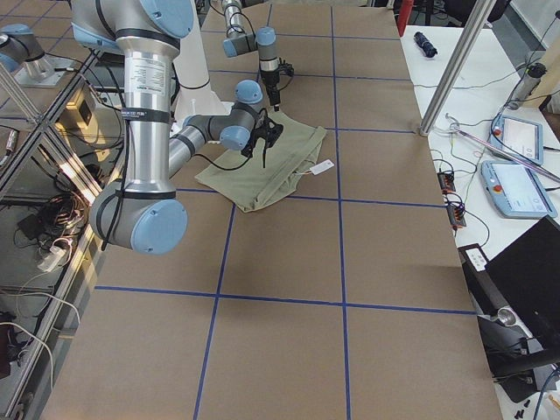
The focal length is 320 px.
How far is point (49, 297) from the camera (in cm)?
173.2
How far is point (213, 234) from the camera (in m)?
1.150
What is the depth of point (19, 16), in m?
2.087
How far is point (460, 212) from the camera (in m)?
1.270
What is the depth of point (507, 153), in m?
1.466
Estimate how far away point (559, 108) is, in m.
1.775
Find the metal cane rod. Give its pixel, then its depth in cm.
(500, 149), 147.7 cm
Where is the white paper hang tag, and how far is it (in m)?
(322, 166), 1.328 m
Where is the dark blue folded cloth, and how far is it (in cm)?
(422, 41), 202.8 cm
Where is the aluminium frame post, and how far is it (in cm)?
(481, 13), 101.3 cm
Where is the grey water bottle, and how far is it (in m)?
(535, 71), 1.565 m
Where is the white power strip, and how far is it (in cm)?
(46, 263), 183.2 cm
